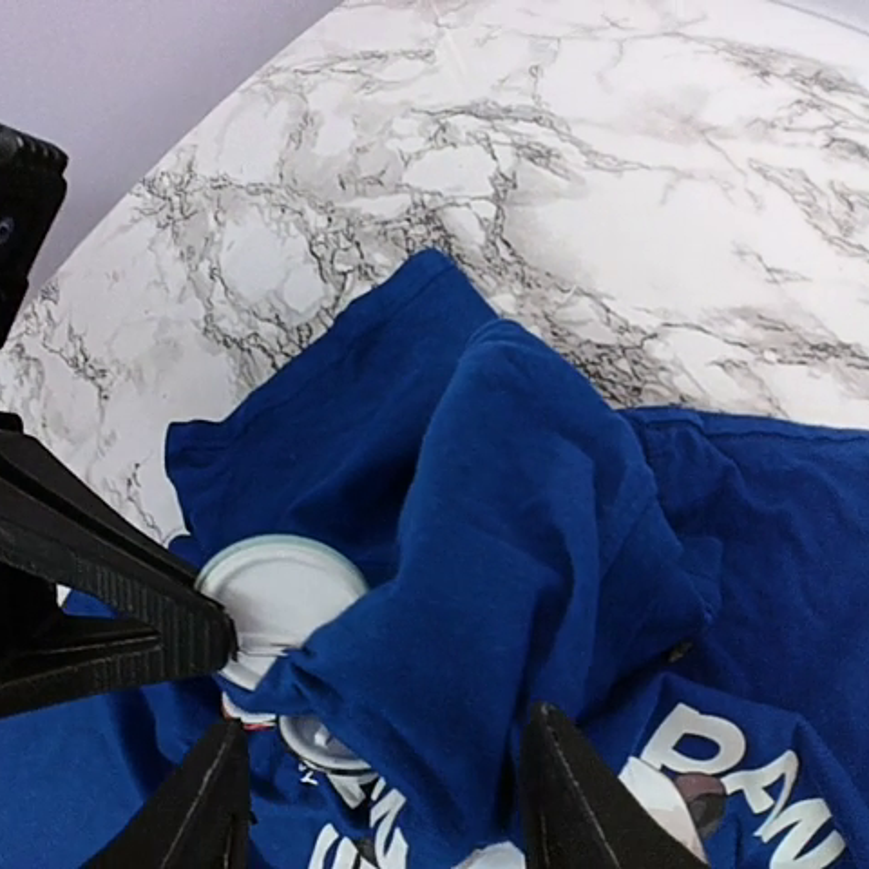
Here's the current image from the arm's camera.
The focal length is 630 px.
Along the gripper's pointing direction, how far is the fingertip plane from the garment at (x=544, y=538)? Measure in centimeters. Format: JSON
=> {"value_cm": 5.4}
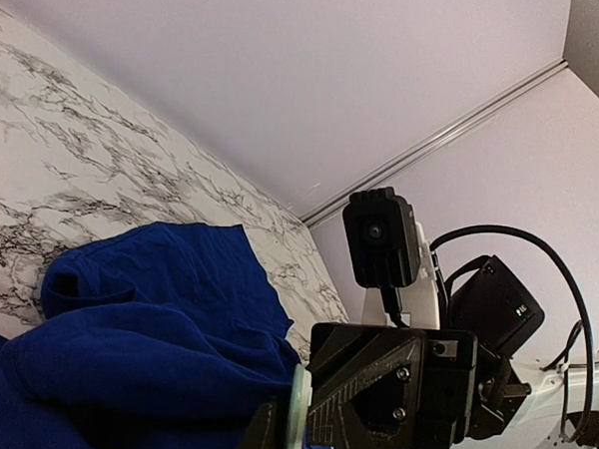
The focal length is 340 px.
Along the gripper's pointing direction, how far is the fingertip plane from the garment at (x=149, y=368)? Measure in centimeters. Format: JSON
=> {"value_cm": 2.8}
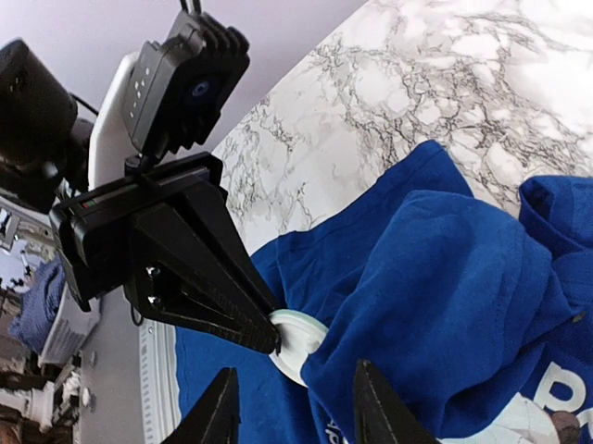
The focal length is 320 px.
Along the gripper's pointing direction, how far is the fingertip plane from the garment at (x=431, y=286)? Measure in centimeters. Format: JSON
=> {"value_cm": 2.7}
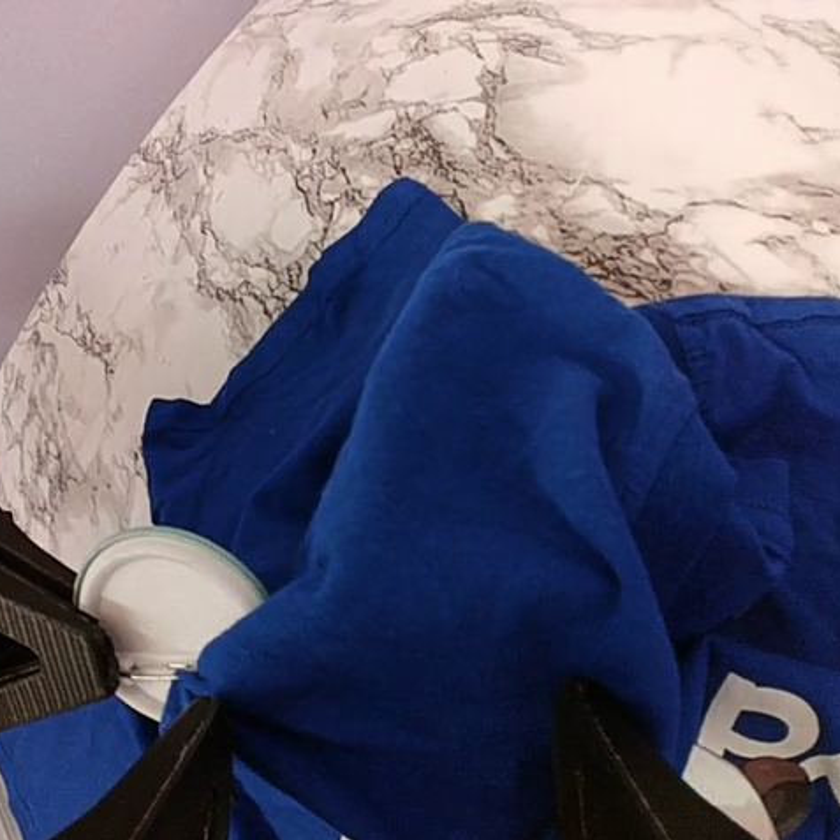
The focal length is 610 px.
Along the gripper's pointing direction, how far is the fingertip plane from the white disc? Measure in centimeters. Format: JSON
=> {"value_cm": 1.5}
